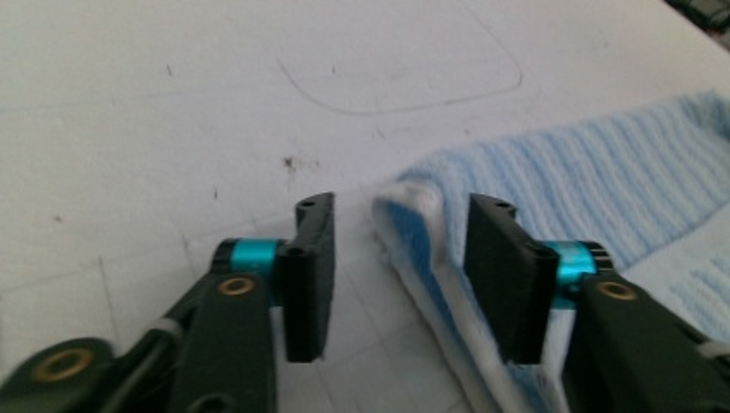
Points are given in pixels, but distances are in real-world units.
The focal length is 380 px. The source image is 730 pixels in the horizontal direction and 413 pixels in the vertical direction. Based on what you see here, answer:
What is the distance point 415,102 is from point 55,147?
0.13 m

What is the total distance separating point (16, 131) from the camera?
0.11 metres

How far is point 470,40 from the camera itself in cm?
22.2

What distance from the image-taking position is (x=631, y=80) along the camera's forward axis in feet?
0.87

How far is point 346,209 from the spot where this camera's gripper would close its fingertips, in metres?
0.02

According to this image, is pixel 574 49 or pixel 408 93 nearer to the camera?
pixel 408 93

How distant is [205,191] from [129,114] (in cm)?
3.8

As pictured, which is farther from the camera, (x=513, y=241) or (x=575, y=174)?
(x=575, y=174)

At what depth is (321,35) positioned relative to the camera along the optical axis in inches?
7.00

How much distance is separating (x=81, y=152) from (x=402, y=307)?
0.344 feet

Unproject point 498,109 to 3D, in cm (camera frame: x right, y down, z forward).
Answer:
(6.8, -5.0, 19.0)

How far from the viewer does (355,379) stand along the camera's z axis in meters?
0.10

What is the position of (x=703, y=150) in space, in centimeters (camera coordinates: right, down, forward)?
(21.0, -3.5, 23.0)

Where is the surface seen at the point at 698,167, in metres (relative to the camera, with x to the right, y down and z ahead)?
(0.194, -0.023, 0.216)

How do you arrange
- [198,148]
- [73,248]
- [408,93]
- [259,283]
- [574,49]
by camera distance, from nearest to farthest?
1. [259,283]
2. [73,248]
3. [198,148]
4. [408,93]
5. [574,49]

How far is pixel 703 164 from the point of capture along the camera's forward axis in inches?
8.68

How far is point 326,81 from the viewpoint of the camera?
16.0 centimetres

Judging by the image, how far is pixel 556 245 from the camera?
0.267ft

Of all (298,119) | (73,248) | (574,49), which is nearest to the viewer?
(73,248)

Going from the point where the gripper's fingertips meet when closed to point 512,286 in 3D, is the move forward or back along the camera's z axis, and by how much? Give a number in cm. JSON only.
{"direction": "back", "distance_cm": 3.6}

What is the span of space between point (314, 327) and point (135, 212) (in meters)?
0.07

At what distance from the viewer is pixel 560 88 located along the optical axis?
22.4cm

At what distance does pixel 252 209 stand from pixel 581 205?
141mm

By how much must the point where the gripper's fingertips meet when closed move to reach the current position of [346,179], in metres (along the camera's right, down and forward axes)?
(-0.016, -0.017, 0.020)

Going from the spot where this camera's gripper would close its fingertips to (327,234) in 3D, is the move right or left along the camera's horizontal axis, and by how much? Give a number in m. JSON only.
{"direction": "left", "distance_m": 0.018}

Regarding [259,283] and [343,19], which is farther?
[343,19]

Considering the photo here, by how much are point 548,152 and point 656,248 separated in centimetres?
6.4
